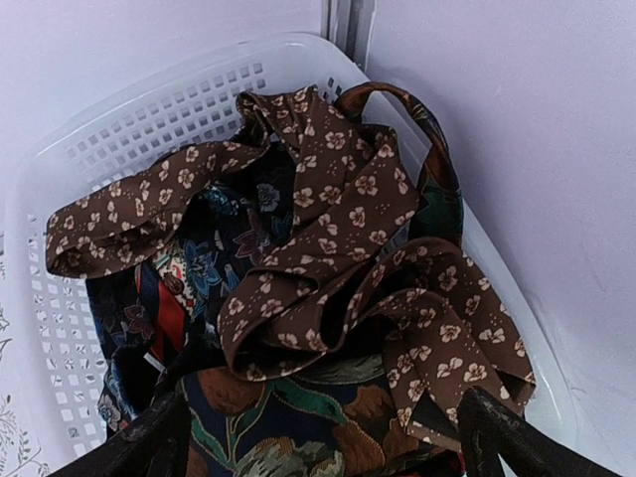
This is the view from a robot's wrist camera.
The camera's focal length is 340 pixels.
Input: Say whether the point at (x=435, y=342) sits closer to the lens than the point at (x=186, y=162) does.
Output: yes
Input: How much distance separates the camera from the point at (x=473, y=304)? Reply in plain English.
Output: Looks like 15.6 cm.
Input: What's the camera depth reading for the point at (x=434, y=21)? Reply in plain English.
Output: I'd estimate 15.9 cm.
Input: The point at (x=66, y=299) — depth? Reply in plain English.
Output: That's 17.9 cm.
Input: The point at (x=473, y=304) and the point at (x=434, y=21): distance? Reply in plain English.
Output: I get 15.7 cm.
